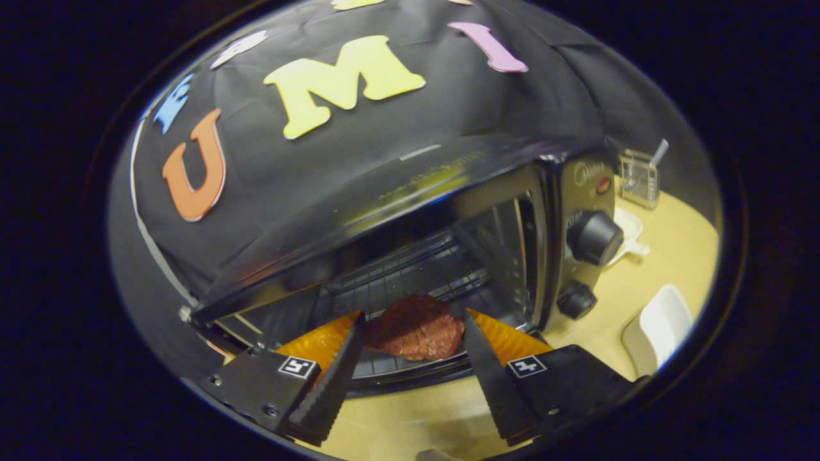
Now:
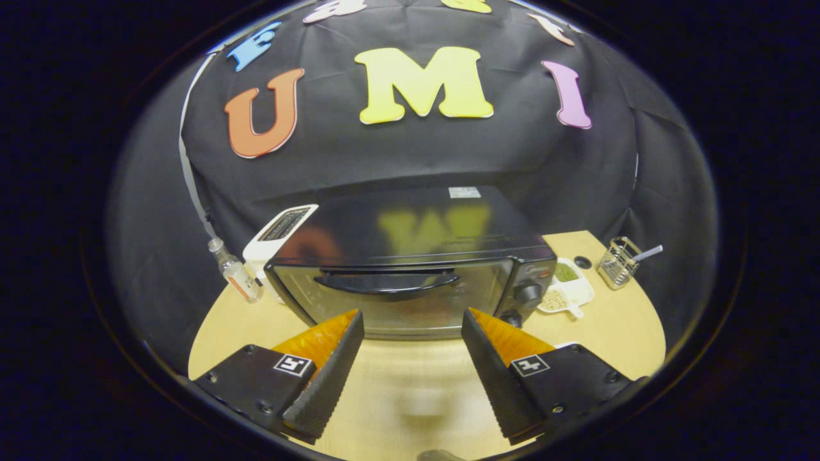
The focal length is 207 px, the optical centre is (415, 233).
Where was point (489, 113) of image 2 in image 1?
[420, 82]
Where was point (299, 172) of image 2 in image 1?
[246, 216]
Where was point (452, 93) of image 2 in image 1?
[373, 77]
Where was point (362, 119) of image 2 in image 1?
[288, 135]
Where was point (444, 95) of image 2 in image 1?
[365, 81]
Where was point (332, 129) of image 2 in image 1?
[261, 157]
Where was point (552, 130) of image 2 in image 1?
[493, 79]
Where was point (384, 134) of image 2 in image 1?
[316, 143]
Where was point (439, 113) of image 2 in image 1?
[367, 100]
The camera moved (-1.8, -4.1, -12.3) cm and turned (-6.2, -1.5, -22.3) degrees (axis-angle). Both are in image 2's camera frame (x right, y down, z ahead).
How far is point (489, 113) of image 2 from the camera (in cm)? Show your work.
Match in image 1: (420, 82)
Lens distortion: too large to triangulate
Depth ≈ 43.8 cm
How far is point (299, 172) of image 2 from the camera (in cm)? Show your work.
Match in image 1: (246, 216)
Lens distortion: too large to triangulate
Depth ≈ 49.1 cm
